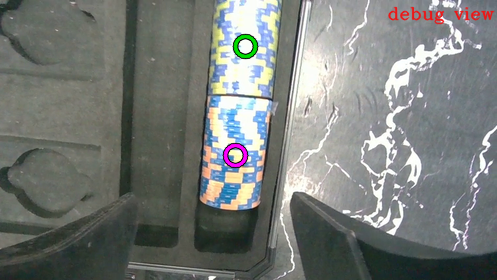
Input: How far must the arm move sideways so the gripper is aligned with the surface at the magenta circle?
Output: 12 mm right
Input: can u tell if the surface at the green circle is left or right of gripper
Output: right
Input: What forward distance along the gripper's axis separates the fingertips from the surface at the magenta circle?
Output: 28 mm
